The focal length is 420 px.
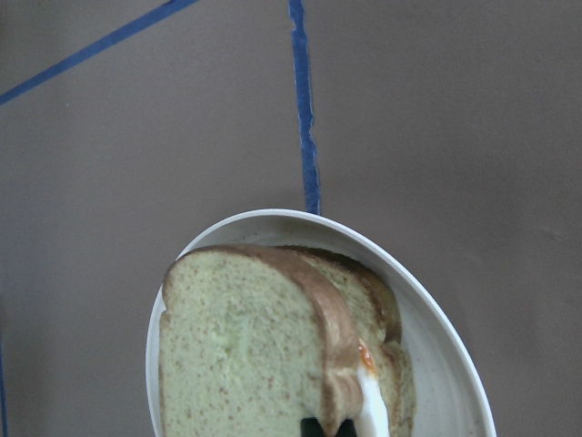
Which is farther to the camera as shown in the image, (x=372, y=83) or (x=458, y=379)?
(x=372, y=83)

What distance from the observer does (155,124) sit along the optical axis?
0.30 meters

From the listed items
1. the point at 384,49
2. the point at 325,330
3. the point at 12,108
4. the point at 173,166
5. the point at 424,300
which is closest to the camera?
the point at 325,330

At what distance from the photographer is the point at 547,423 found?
17.1cm

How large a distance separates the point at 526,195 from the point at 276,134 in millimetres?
131

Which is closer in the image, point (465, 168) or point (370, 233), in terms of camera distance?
point (465, 168)

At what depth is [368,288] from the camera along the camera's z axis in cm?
18.4

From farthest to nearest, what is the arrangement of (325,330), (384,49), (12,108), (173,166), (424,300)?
1. (12,108)
2. (173,166)
3. (384,49)
4. (424,300)
5. (325,330)

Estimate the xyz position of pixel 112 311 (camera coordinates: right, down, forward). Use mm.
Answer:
(-142, 75, 332)

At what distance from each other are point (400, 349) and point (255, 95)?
6.30 inches

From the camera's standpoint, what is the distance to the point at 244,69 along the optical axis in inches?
9.89

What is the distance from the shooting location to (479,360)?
18.5cm

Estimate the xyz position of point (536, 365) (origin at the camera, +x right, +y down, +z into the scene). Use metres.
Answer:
(0.100, 0.061, 0.173)

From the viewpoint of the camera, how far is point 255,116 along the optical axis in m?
0.25

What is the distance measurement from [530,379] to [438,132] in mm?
112

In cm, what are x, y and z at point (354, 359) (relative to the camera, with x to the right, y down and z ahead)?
(2.2, 5.0, 14.7)

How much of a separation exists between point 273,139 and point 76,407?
0.30m

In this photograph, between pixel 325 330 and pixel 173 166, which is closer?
pixel 325 330

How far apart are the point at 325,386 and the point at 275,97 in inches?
6.37

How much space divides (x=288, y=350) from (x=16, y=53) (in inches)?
16.67

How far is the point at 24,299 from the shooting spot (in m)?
0.41

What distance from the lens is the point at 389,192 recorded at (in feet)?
0.67

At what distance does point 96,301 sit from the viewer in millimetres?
342
